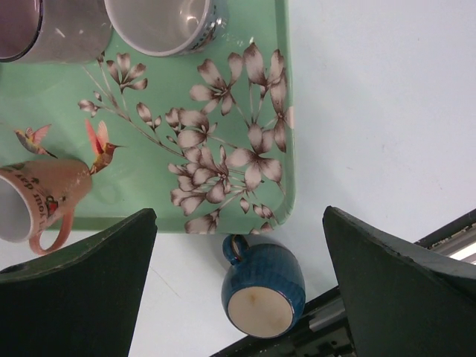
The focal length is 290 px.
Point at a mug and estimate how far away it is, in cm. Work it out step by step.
Location: (263, 294)
Edge pixels: (262, 337), (264, 244)
Size in the image = sqrt((264 - 262)**2 + (337 - 244)**2) = 93 px
Actual size ~ 9.1 cm
Depth = focal length * actual size / size in the image = 290 * 9.1 / 93 = 28.4 cm
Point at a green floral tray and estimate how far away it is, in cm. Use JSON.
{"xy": [202, 122], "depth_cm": 28.4}
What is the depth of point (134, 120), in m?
0.298
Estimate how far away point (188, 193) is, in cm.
31.5
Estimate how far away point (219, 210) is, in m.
0.315
